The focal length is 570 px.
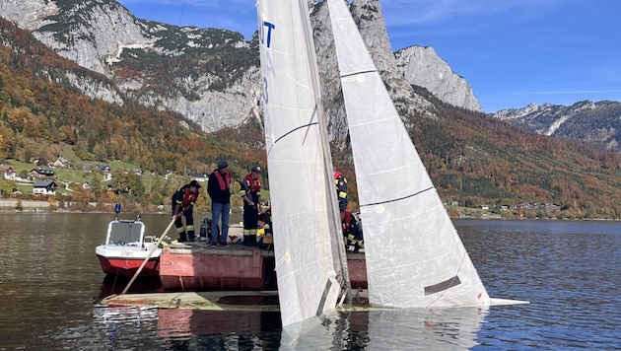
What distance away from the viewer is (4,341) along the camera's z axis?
13.4m

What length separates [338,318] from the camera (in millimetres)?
15078

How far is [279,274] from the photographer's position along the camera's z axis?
12312mm

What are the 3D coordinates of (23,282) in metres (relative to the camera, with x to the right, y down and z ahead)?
(-11.43, 4.25, 22.62)

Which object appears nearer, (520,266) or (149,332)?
(149,332)

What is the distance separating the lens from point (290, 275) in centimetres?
1255

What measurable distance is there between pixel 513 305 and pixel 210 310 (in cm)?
1136

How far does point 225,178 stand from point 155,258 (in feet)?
17.5

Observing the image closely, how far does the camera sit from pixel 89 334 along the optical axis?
14219 mm

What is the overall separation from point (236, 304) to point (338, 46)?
795cm

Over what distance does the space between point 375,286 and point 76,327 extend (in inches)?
315

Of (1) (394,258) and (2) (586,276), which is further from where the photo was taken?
(2) (586,276)

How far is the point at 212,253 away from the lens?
60.2 ft

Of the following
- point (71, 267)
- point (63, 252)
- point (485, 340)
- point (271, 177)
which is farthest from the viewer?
point (63, 252)

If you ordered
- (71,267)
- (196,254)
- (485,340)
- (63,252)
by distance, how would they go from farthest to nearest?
(63,252) → (71,267) → (196,254) → (485,340)

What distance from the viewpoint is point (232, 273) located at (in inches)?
725

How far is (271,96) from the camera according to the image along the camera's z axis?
12719 millimetres

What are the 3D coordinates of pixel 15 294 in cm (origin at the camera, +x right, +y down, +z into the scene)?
(-1036, 417, 1997)

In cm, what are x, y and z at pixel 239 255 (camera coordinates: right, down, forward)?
(-231, 259, 1838)

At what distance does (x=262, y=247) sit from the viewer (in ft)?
61.3

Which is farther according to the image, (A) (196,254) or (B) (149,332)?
(A) (196,254)

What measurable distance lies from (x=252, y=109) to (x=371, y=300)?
20.2ft

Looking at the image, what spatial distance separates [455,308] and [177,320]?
770 centimetres
